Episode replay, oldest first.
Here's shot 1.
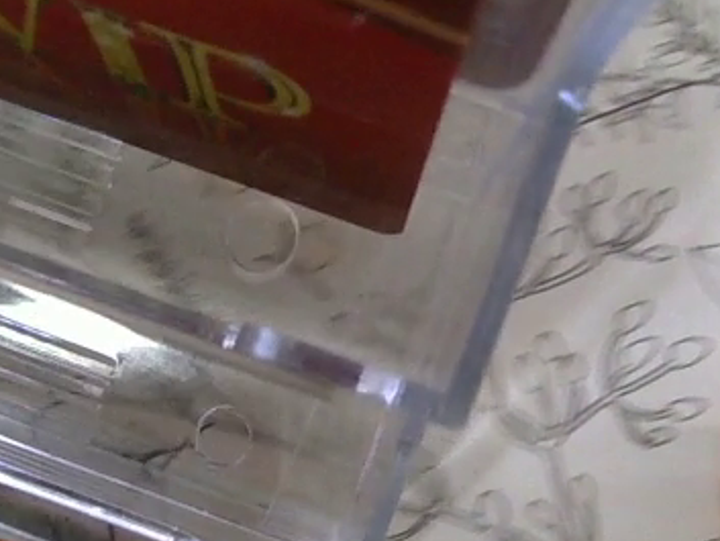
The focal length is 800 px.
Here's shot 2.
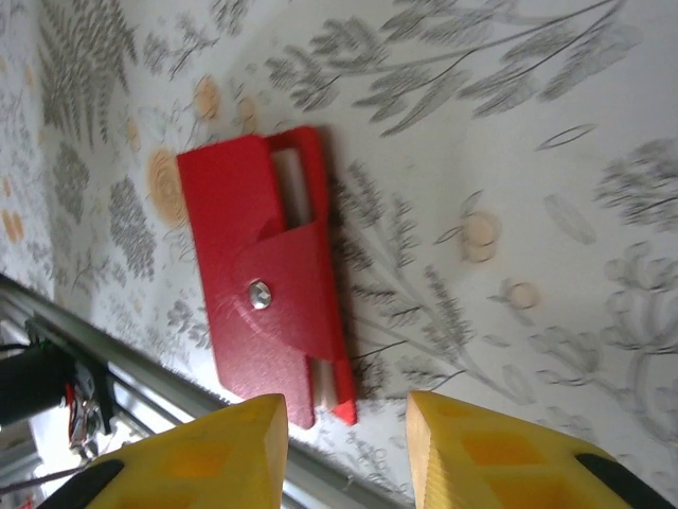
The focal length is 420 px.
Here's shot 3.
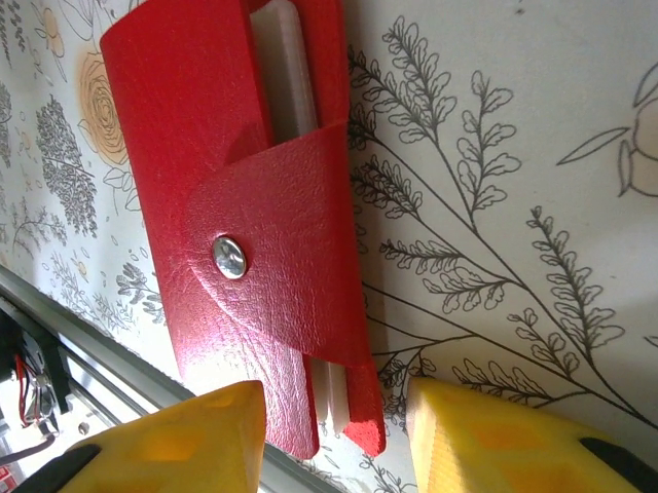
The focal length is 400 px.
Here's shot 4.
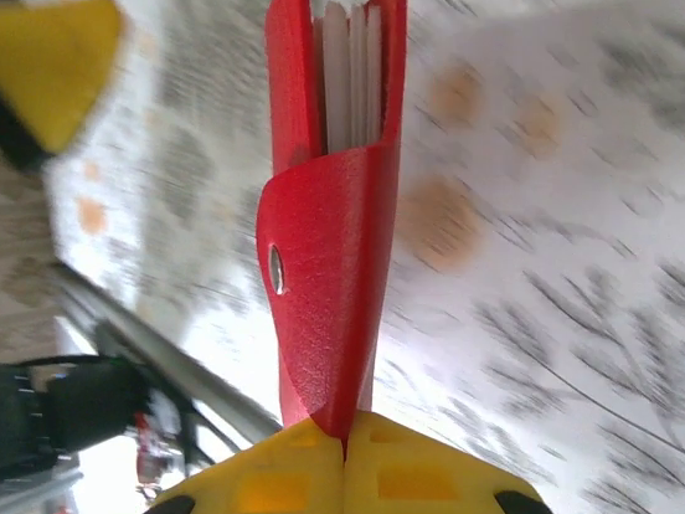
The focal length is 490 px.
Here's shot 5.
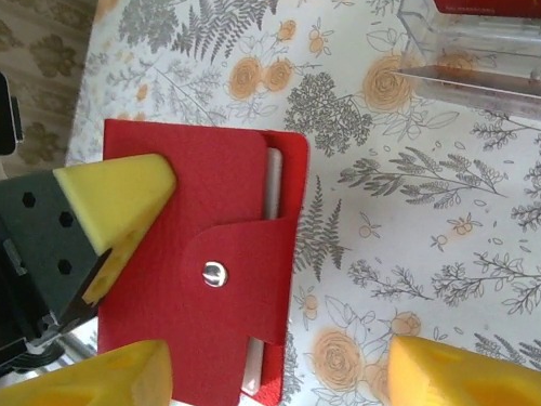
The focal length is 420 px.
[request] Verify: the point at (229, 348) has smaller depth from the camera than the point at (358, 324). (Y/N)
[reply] Y
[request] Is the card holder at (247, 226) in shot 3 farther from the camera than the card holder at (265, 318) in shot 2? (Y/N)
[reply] N
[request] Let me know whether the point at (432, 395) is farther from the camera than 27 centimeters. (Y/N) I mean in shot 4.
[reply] N
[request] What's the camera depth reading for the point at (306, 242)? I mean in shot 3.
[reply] 7.5 centimeters
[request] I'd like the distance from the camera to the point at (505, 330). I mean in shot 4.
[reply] 13.8 centimeters
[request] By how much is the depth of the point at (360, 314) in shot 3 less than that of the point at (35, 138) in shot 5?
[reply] 58.4 centimeters
